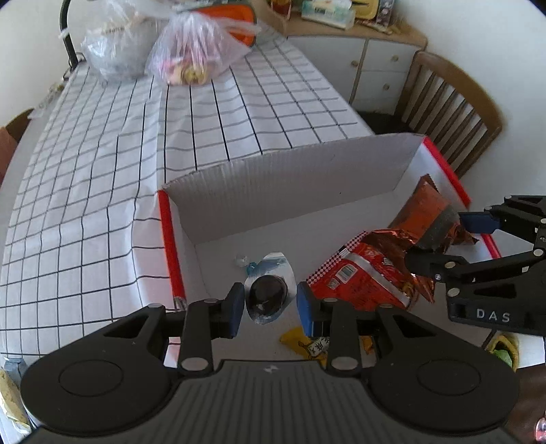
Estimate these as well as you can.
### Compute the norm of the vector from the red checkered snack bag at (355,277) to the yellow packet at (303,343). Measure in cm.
about 8.3 cm

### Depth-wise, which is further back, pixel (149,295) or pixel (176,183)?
pixel (149,295)

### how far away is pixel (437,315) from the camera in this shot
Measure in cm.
about 24.4 cm

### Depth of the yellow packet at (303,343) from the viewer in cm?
about 21.8 cm

